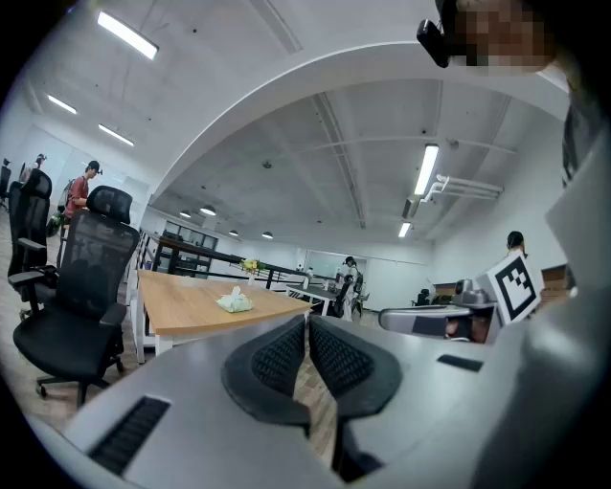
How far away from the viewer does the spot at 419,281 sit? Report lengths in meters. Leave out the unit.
4.70
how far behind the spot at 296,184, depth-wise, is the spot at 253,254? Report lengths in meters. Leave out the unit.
2.35
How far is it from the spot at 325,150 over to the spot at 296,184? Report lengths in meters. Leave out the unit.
1.52
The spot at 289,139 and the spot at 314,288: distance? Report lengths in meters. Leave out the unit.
3.16
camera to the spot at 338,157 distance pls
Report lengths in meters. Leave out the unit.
2.70
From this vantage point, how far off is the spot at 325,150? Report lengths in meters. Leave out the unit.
2.79
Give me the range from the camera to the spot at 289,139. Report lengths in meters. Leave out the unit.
2.66
